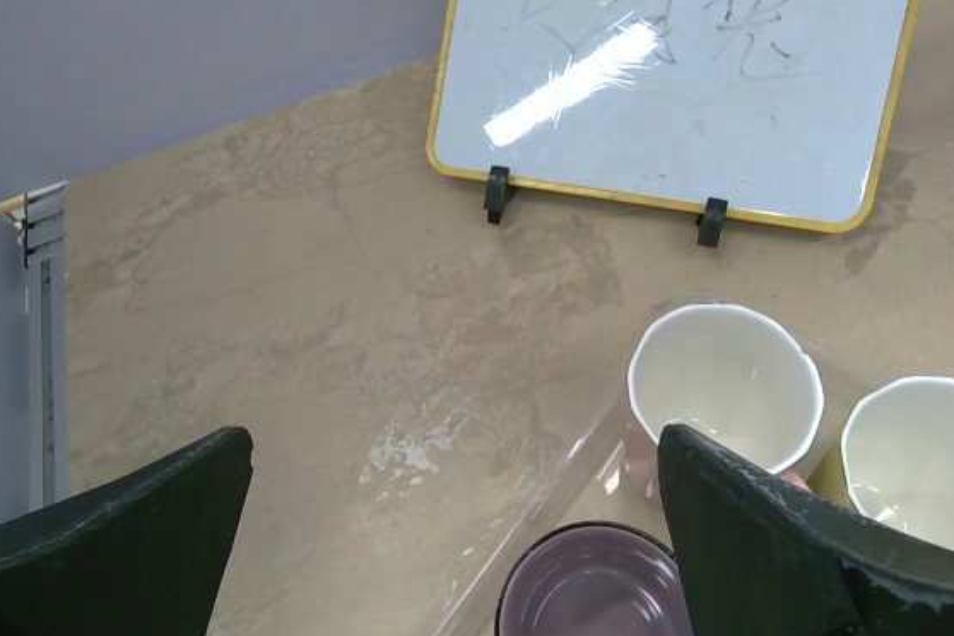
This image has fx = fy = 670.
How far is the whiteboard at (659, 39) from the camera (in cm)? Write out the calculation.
Real span ≈ 29.7 cm
Edges: (450, 8), (899, 76)
Apparent span = √((899 - 450)² + (76 - 8)²) = 454 px
Distance = focal length · real span / apparent span = 670 · 29.7 / 454 = 43.8 cm
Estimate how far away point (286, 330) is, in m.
0.465
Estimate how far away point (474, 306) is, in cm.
45.5
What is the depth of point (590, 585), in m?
0.297
